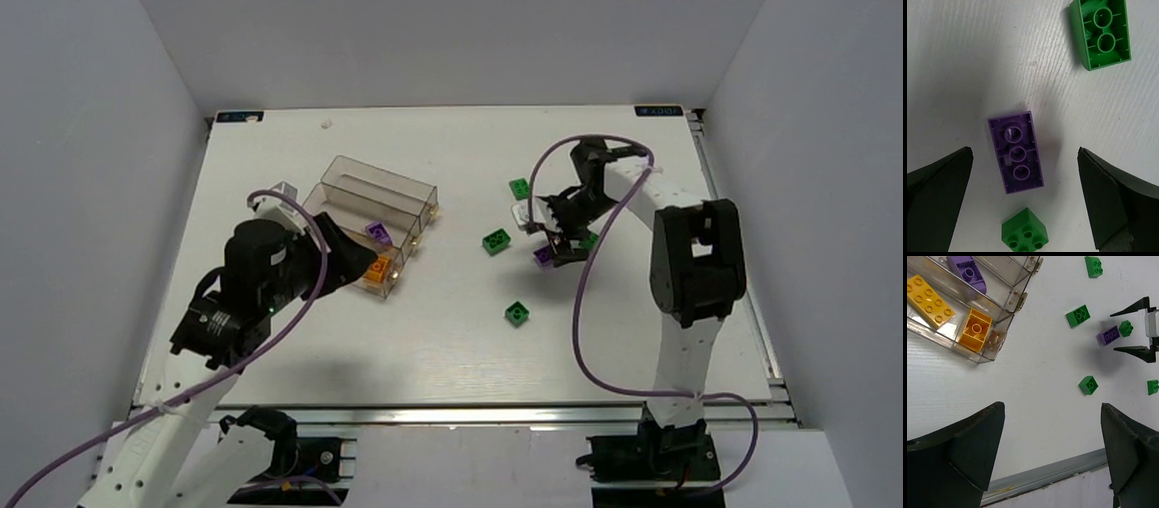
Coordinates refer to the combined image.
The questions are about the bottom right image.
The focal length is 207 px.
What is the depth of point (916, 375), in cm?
28.6
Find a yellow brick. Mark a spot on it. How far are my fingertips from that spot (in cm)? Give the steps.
Where the fingertips would meet: at (1051, 407), depth ≈ 14.9 cm
Yellow brick: at (925, 300), depth ≈ 27.3 cm
Ahead = object depth - fingertip depth = 27.3 - 14.9 = 12.4 cm
Right of the fingertips ≈ -17.4 cm
Down from the fingertips ≈ -12.8 cm
Distance = √(ahead² + right² + down²) = √(12.4² + (-17.4)² + (-12.8)²) = 24.9 cm
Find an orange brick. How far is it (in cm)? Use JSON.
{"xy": [975, 328], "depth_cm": 30.2}
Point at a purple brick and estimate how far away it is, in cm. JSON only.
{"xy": [968, 272], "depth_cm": 31.2}
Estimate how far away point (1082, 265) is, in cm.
48.6
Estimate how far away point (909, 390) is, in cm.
28.0
